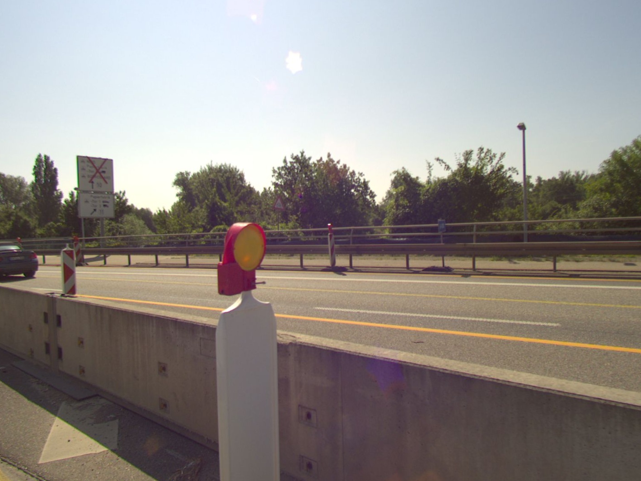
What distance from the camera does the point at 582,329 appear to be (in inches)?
247

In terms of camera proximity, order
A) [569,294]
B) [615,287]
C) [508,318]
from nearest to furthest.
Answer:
[508,318] < [569,294] < [615,287]

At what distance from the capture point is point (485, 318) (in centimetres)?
725

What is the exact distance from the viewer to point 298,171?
1275 inches

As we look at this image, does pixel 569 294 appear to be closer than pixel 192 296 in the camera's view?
Yes

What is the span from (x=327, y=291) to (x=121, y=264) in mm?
18326

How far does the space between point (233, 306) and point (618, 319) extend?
6.76 meters

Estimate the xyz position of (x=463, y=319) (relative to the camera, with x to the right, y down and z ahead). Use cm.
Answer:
(226, 122, 721)

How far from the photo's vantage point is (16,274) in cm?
1509

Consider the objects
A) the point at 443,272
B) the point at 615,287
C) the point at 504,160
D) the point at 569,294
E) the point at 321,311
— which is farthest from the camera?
the point at 504,160

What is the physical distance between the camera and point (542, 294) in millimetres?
9314

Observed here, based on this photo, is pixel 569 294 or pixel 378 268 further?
pixel 378 268

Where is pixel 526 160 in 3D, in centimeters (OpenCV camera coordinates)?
(715, -271, 1592)

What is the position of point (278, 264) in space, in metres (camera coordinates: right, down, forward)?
(-1.79, 1.00, 19.14)

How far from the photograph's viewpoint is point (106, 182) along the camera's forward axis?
97.9ft

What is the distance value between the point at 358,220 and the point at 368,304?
1876cm

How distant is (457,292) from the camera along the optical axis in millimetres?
10100

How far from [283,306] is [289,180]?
22.7 m

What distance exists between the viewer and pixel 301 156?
31097 mm

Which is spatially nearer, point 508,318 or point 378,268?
point 508,318

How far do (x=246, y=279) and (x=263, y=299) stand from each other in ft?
15.7

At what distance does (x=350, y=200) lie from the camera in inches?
1199

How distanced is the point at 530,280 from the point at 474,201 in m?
6.52
